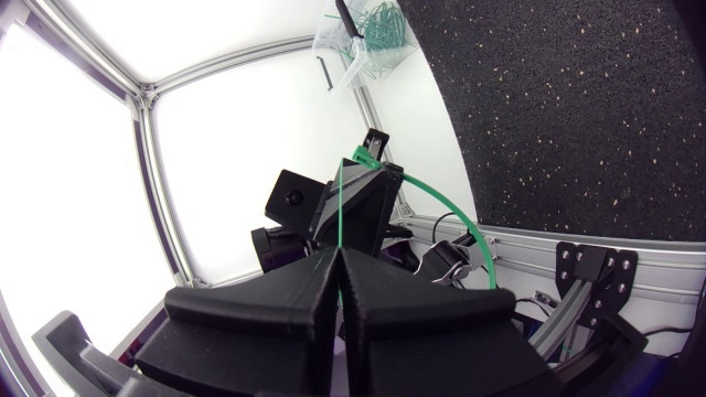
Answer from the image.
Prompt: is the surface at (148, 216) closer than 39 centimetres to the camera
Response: no

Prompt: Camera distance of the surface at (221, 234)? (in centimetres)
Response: Somewhere near 72.7 centimetres.

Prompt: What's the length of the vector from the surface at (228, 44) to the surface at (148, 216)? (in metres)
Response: Straight line: 0.605 metres.

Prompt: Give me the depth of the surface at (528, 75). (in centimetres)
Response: 27.4 centimetres or so.

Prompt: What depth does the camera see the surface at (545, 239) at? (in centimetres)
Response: Around 31.2 centimetres.

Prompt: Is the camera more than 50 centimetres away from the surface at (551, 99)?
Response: no

